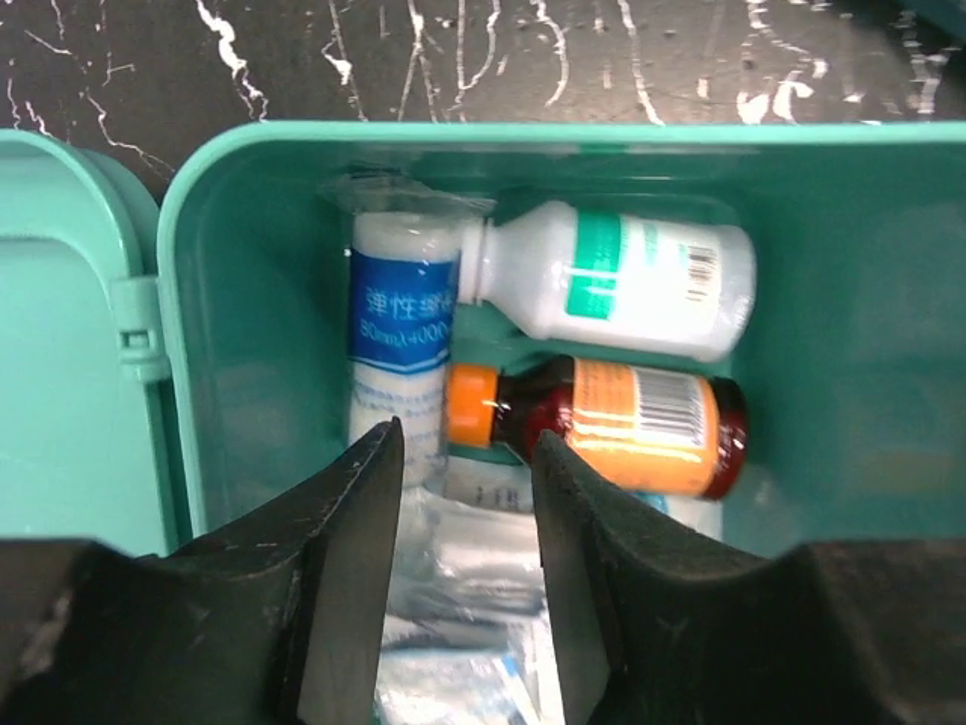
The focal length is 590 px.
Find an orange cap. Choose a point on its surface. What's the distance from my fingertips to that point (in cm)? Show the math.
Where the fingertips would meet: at (464, 441), depth ≈ 14.9 cm
Orange cap: at (471, 401), depth ≈ 20.0 cm
Forward = object depth - fingertip depth = 20.0 - 14.9 = 5.1 cm
Right of the fingertips ≈ 0.2 cm
Down from the fingertips ≈ -0.7 cm
Distance = √(forward² + right² + down²) = √(5.1² + 0.2² + (-0.7)²) = 5.2 cm
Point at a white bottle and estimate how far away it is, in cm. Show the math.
Location: (598, 278)
Opposite edges: (598, 343), (615, 214)
Apparent span = √((615 - 598)² + (343 - 214)²) = 130 px
Real span ≈ 4.0 cm
Depth = focal length · real span / apparent span = 590 · 4.0 / 130 = 18.2 cm
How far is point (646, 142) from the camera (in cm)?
9.6
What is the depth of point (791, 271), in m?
0.189
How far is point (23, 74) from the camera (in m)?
0.216
